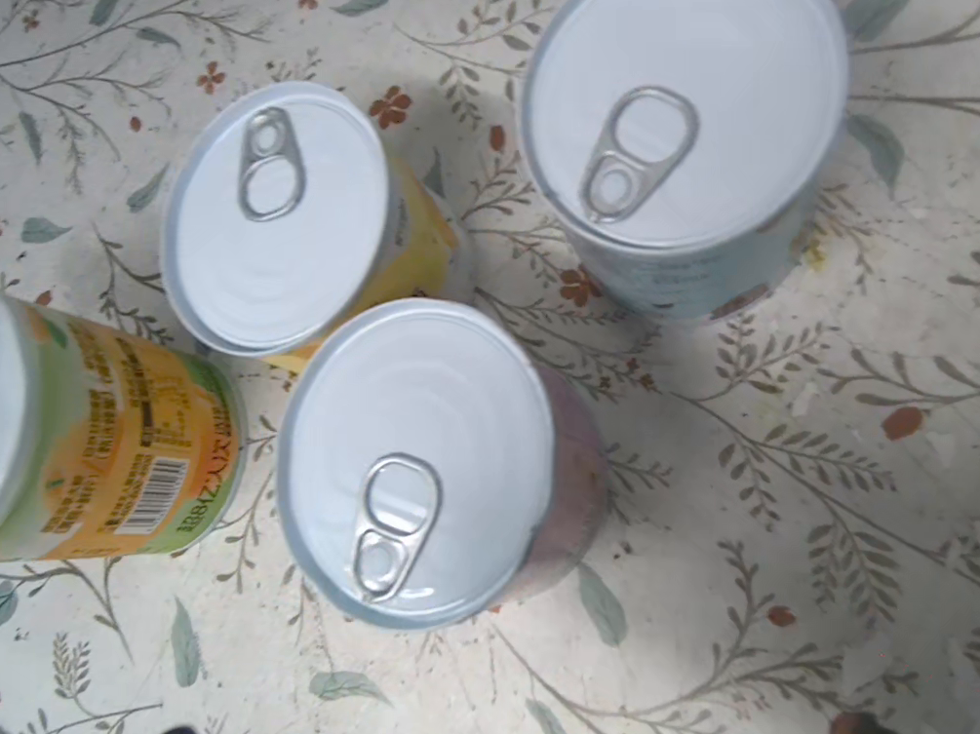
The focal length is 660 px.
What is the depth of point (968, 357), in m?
0.179
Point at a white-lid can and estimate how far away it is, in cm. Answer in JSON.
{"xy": [308, 230], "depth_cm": 18.0}
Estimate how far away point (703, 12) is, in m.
0.155
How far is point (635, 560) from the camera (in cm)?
19.7
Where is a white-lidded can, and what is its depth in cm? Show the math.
Location: (692, 59)
Edge pixels: (527, 73), (822, 165)
Size in pixels = √((822 - 527)² + (165 - 73)²) = 309 px
Real size ≈ 7.4 cm
Depth = focal length · real size / size in pixels = 660 · 7.4 / 309 = 15.8 cm
